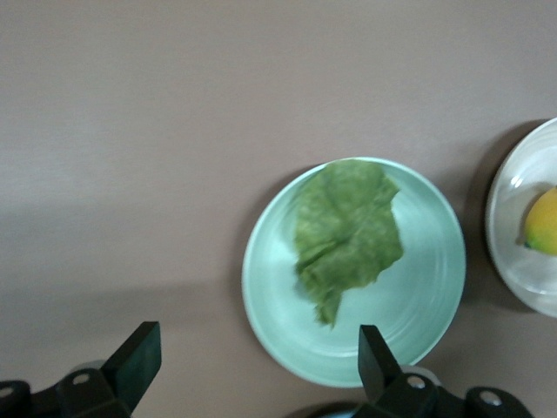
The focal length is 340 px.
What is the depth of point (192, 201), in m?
0.283
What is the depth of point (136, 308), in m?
0.282
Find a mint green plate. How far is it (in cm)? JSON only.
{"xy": [412, 300], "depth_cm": 31.1}
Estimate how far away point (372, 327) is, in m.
0.144
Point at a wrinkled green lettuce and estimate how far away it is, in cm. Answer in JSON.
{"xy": [346, 239], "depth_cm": 28.6}
